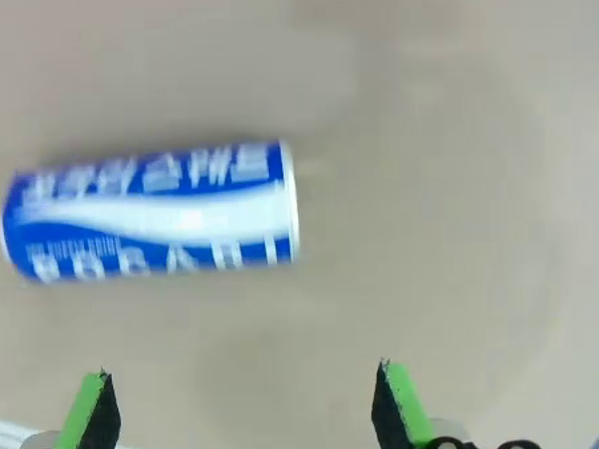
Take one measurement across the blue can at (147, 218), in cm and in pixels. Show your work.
Real size ~ 5.3 cm
Edges: (141, 157), (154, 273)
Size in pixels = sqrt((154 - 141)**2 + (273 - 157)**2) = 117 px
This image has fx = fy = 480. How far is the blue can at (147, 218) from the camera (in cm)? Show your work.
Distance = focal length * real size / size in pixels = 480 * 5.3 / 117 = 21.7 cm
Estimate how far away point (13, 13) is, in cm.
21.7
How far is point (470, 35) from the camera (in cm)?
20.9
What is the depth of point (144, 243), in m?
0.20
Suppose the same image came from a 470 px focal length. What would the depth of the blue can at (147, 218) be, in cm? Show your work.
Distance = focal length * real size / size in pixels = 470 * 5.3 / 117 = 21.3 cm
